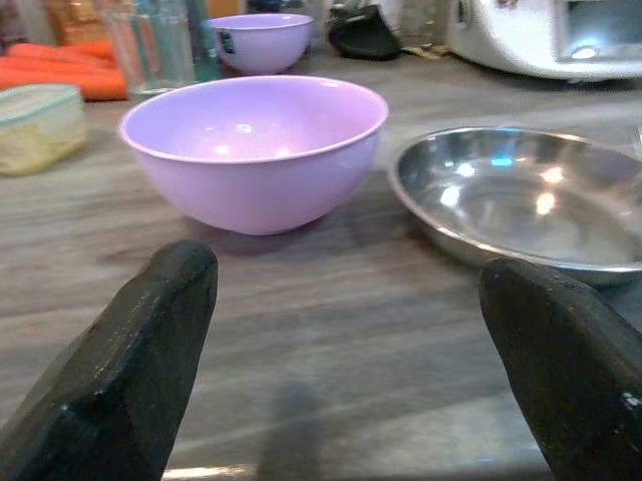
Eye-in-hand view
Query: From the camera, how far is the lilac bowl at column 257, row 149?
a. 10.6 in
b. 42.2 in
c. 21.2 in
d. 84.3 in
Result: a
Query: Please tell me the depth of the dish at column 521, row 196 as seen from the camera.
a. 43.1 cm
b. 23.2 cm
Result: b
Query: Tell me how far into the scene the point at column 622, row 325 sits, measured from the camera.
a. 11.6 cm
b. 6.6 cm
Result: b
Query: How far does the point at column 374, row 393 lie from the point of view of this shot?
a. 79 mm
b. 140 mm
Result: b
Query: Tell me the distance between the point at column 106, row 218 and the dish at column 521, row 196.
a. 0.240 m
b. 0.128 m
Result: a
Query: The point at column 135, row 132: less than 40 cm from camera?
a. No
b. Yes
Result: b
